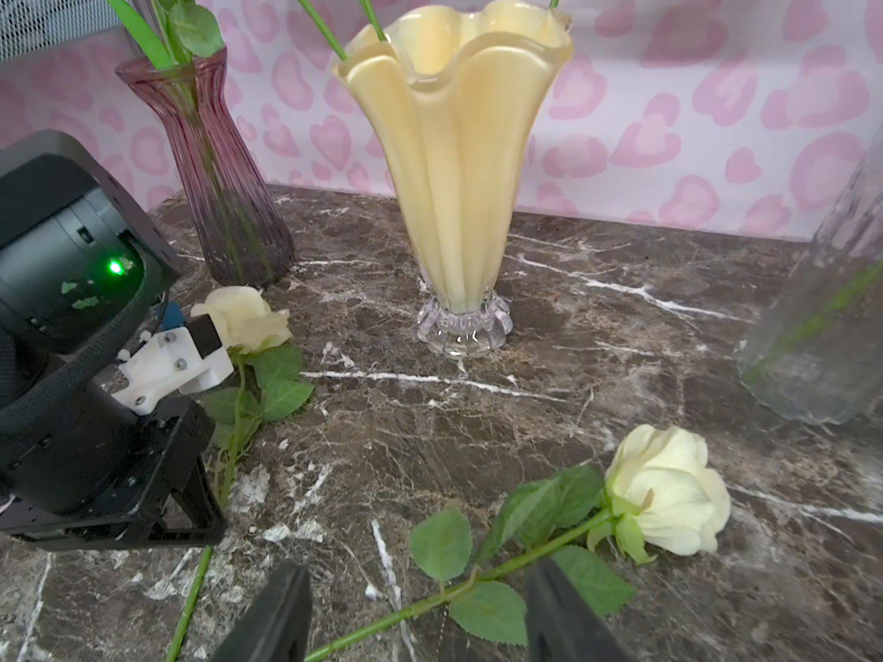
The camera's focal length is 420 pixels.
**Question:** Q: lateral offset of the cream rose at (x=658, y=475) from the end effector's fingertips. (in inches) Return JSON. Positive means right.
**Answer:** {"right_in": 6}

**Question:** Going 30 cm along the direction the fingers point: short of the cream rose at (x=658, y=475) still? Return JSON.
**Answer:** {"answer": false}

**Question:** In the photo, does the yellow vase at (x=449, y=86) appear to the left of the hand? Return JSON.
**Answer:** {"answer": false}

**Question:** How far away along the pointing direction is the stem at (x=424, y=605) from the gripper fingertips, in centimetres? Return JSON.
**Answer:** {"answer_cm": 10}

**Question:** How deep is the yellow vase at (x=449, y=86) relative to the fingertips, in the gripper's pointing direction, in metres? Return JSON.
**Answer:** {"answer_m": 0.21}

